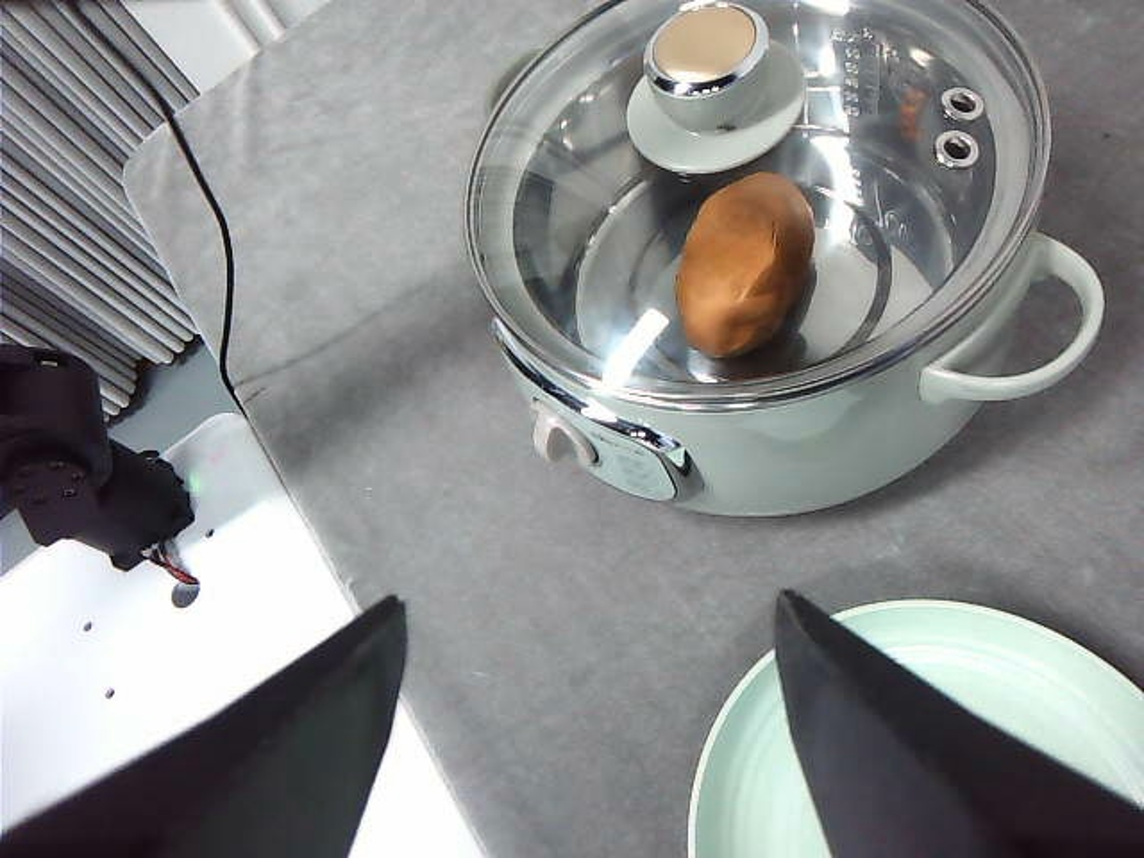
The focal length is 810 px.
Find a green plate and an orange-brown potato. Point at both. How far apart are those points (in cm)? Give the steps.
Green plate: pixel (1034, 683), depth ≈ 33.9 cm
Orange-brown potato: pixel (744, 267), depth ≈ 36.1 cm
Gap across the image ≈ 21.3 cm
Depth gap = 36.1 − 33.9 = 2.2 cm
Total distance = √(gap across the image² + depth gap²) = √(21.3² + 2.2²) = 21.4 cm
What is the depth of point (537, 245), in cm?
40.2
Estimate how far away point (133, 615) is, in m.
0.495
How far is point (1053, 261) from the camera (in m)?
0.302
